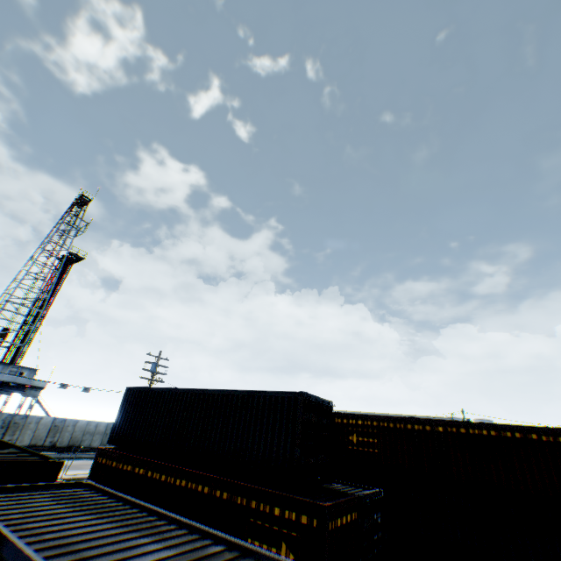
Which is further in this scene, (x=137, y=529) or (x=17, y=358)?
(x=17, y=358)

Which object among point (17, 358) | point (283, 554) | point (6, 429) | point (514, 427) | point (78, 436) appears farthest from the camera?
point (17, 358)

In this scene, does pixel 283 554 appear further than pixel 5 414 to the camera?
No

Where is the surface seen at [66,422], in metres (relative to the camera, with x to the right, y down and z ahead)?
(-24.47, 16.27, 32.03)

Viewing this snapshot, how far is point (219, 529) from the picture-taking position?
885 cm

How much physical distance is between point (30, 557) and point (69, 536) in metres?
1.12

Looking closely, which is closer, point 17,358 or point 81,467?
point 81,467

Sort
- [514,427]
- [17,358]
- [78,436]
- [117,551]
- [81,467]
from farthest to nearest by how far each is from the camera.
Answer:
[17,358] > [78,436] > [81,467] > [514,427] > [117,551]

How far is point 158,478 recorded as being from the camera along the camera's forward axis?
436 inches

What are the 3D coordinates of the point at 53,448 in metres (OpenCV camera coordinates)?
(-24.85, 18.34, 30.64)

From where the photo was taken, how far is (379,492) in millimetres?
10977

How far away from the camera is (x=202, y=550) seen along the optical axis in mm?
4215

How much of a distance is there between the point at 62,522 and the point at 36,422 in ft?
117

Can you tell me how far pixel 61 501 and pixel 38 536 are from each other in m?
1.97

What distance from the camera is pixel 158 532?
474 cm

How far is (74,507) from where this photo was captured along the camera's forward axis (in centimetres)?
549

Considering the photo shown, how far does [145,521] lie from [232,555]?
2.03 metres

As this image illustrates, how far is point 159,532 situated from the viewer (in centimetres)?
476

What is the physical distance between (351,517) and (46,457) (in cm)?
1048

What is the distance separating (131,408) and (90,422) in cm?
2531

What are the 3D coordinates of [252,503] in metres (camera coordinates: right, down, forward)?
(-0.88, 6.89, 8.66)

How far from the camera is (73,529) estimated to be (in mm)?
4406

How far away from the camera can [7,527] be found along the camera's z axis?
3951mm
